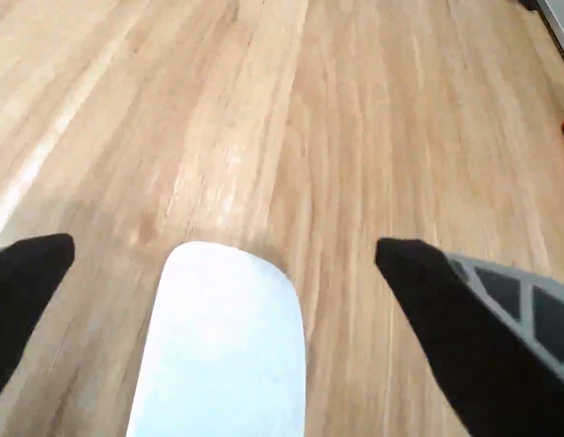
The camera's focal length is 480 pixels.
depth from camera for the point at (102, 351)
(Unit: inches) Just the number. 6.5
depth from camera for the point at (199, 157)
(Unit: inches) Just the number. 8.8
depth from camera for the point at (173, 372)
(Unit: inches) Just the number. 6.8
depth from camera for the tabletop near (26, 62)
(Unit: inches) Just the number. 8.1
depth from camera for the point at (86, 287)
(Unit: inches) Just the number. 6.8
